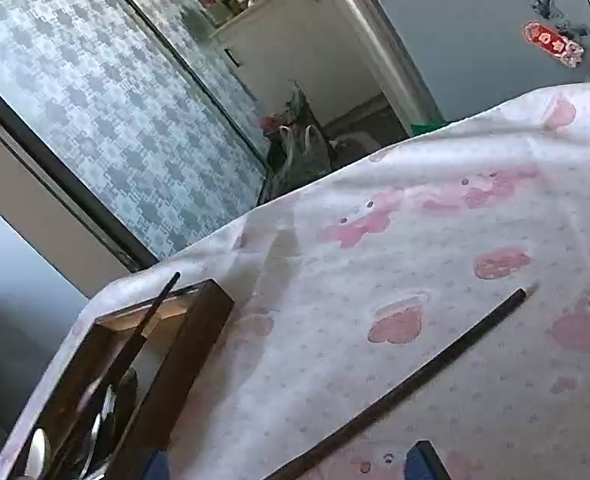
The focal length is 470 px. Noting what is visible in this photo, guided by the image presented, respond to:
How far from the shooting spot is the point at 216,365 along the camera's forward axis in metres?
0.299

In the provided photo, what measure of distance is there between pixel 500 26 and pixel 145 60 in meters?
1.172

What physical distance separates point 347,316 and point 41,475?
0.257 meters

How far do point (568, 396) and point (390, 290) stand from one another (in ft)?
0.403

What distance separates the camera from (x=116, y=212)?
104.9 cm

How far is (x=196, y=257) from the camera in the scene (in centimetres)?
46.0

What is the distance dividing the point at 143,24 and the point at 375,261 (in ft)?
5.364

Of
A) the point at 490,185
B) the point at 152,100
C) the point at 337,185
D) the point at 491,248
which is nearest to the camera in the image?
the point at 491,248

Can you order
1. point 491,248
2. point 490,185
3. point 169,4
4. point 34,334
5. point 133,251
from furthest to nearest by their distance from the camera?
1. point 169,4
2. point 133,251
3. point 34,334
4. point 490,185
5. point 491,248

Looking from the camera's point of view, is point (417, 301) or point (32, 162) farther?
point (32, 162)

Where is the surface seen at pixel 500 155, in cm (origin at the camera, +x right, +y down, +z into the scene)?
(13.5, -6.1, 29.0)

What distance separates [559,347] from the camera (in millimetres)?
167

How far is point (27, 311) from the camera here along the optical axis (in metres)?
0.852

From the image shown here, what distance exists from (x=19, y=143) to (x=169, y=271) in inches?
25.13

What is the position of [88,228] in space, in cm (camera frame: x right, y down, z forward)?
(-42.7, -3.5, 91.7)

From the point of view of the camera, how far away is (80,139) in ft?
3.405

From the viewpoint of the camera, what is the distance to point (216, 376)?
0.290 metres

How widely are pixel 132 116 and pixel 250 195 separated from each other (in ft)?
1.839

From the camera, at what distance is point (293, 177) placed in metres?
1.791

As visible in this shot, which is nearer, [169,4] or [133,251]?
[133,251]

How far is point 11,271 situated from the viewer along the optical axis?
78.8cm

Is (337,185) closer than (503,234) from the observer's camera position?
No

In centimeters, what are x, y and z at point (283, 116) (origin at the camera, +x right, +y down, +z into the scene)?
(-4.3, -50.7, 187.7)
